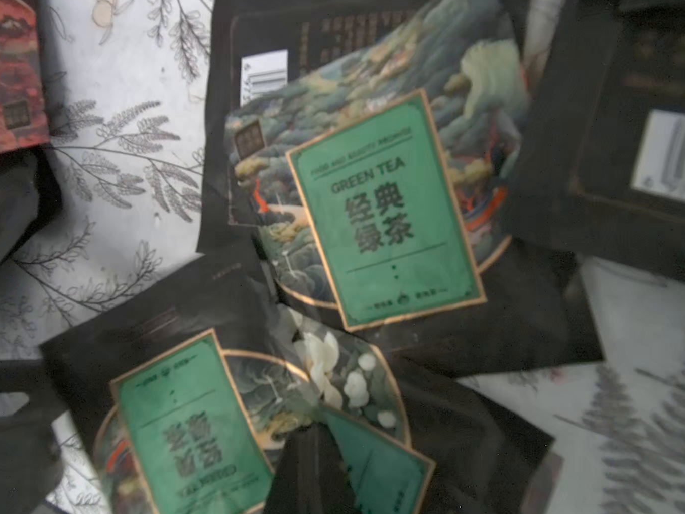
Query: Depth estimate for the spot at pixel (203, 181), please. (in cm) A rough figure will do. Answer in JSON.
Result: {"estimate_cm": 11}
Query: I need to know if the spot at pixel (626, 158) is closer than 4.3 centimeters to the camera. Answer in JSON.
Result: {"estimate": false}
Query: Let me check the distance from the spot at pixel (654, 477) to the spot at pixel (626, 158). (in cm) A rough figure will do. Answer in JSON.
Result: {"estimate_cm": 7}
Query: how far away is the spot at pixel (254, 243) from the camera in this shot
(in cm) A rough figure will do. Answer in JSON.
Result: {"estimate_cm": 10}
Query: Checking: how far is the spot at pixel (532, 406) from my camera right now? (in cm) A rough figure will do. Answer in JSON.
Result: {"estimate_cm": 9}
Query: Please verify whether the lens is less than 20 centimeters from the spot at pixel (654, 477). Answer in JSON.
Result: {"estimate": true}
